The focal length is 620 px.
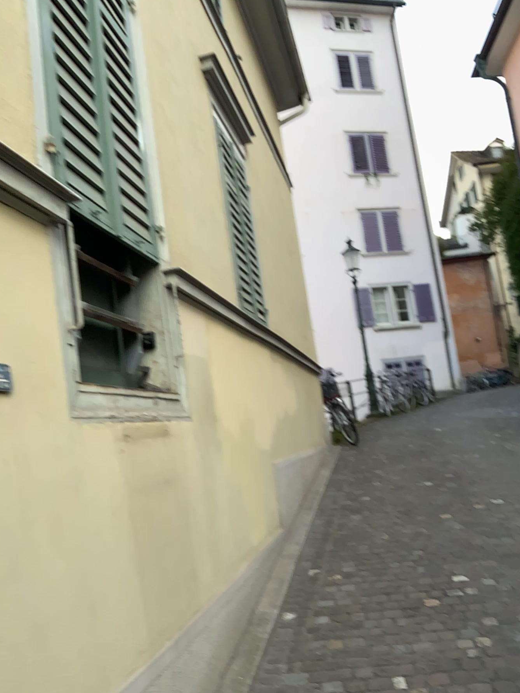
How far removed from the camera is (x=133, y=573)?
2.21 metres

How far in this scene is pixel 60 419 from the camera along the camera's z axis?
194 centimetres

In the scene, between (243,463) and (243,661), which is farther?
(243,463)

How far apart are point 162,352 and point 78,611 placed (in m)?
1.50

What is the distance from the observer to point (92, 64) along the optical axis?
109 inches

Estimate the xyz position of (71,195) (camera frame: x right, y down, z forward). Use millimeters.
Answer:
(-703, -565, 2343)

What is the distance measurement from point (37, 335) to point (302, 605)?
249cm

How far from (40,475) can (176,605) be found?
3.54 feet

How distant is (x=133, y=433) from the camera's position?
246 cm

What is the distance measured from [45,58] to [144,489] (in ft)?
5.45

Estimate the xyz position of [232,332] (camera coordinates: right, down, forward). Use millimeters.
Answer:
(-198, -101, 4443)

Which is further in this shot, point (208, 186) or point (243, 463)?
point (208, 186)

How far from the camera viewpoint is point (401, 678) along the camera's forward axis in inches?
108

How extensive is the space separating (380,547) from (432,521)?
24.9 inches

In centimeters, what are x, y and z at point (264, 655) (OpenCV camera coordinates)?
(2, 156, 312)

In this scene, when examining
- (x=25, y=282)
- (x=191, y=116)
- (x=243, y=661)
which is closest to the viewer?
(x=25, y=282)

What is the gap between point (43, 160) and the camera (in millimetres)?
2119

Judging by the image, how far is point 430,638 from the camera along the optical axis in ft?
9.99

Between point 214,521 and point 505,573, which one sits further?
point 505,573

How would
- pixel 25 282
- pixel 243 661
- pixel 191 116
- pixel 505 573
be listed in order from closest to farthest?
pixel 25 282
pixel 243 661
pixel 505 573
pixel 191 116

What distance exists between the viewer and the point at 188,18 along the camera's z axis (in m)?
4.74

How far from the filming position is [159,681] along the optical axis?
2.19 metres

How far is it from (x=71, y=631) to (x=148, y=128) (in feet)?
8.22
